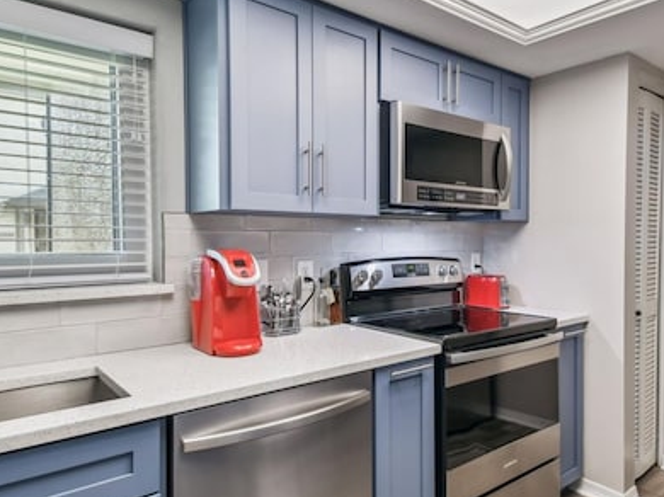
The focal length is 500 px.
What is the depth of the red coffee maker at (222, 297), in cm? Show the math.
Endpoints: (224, 249), (226, 357)
Real size ≈ 36.4 cm
Size in pixels = √((226 - 224)² + (357 - 249)²) = 108 px
Distance from the camera = focal length × real size / size in pixels = 500 × 36.4 / 108 = 168.5 cm
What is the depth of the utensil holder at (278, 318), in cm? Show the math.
Endpoints: (261, 320), (300, 320)
Real size ≈ 15.4 cm
Size in pixels = 300 - 261 = 39 px
Distance from the camera = focal length × real size / size in pixels = 500 × 15.4 / 39 = 197.4 cm
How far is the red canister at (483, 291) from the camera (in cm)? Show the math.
Endpoints: (464, 291), (507, 291)
Real size ≈ 23.7 cm
Size in pixels = 507 - 464 = 43 px
Distance from the camera = focal length × real size / size in pixels = 500 × 23.7 / 43 = 275.6 cm
